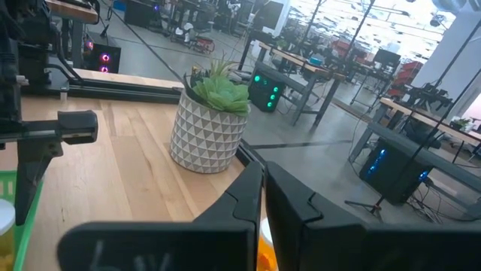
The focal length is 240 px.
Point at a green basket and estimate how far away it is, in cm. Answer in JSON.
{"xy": [22, 242], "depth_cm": 20.8}
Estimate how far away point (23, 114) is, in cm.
43.1
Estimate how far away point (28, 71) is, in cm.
47.6
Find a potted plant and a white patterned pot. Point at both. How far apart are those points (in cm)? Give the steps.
Potted plant: at (214, 109), depth ≈ 40.1 cm
White patterned pot: at (207, 131), depth ≈ 41.1 cm
Gap across the image ≈ 3.8 cm
Depth gap = 41.1 − 40.1 = 1.0 cm
Total distance = √(gap across the image² + depth gap²) = √(3.8² + 1.0²) = 3.9 cm
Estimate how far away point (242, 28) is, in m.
4.27
